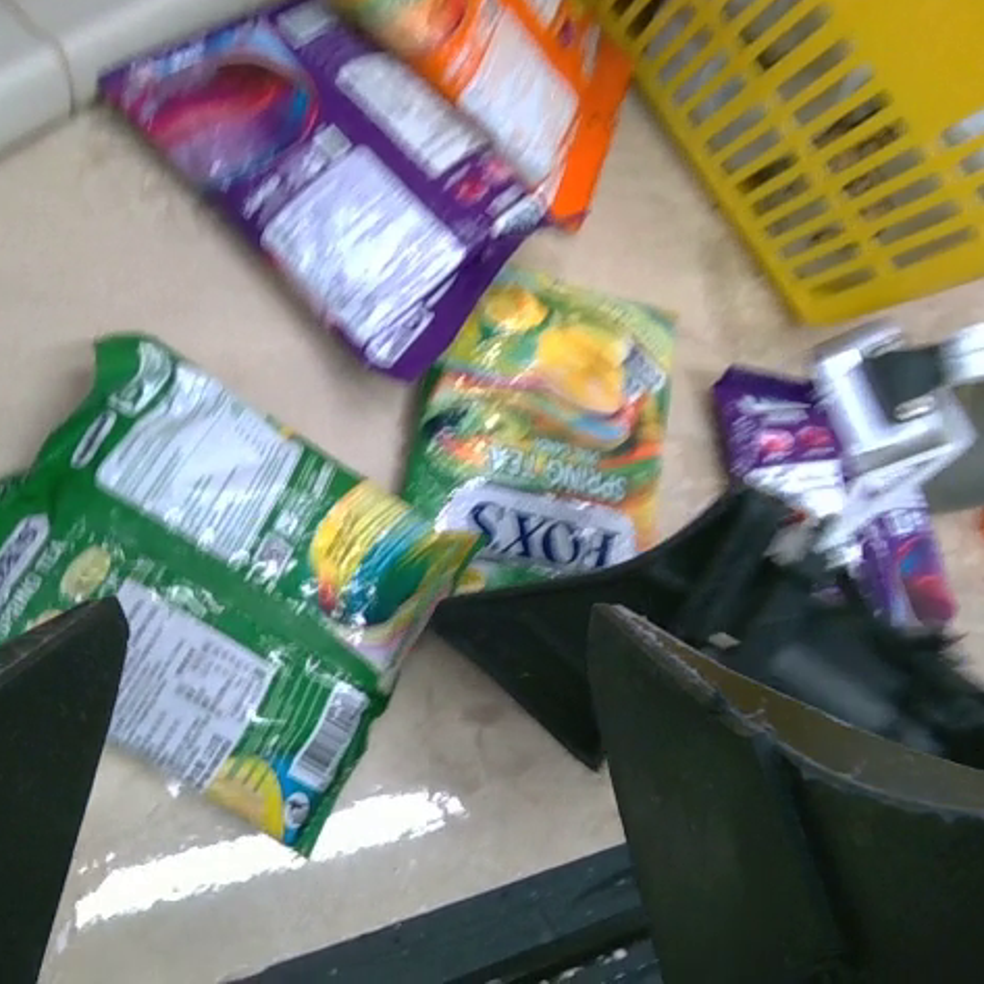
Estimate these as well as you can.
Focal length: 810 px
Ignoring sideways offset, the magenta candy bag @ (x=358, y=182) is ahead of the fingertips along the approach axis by 228 mm.
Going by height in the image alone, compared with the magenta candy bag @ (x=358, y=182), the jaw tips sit lower.
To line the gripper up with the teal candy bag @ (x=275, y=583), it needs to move 34 mm to the left.
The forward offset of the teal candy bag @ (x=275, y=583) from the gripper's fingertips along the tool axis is 86 mm.
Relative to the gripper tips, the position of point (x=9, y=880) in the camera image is lower.
